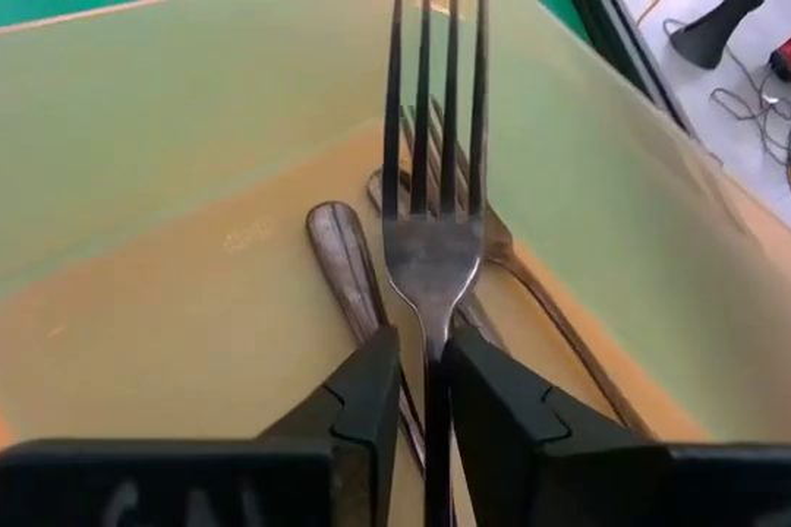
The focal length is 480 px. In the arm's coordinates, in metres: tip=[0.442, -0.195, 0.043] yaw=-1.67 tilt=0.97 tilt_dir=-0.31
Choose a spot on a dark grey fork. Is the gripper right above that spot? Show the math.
Dark grey fork: at (432, 220)
Spot straight below the gripper: (422, 347)
Gap right in the picture ≈ -0.003 m
Gap up in the picture ≈ 0.023 m
Picture right, in the arm's axes = (cos(yaw), sin(yaw)) = (cos(-1.67), sin(-1.67)) = (-0.099, -0.995)
Picture up, in the arm's axes = (-sin(yaw), cos(yaw)) = (0.995, -0.099)
Move = gap right × picture right + gap up × picture up = -0.003 × (-0.099, -0.995) + 0.023 × (0.995, -0.099) = (0.023, 0.001) m
Target = tip + move = (0.442, -0.195) + (0.023, 0.001) = (0.465, -0.194) m
Length of the move = √(0.023² + 0.001²) = 0.023 m
Lined up (within 0.02 m)? 0.023 ≥ 0.02, so no
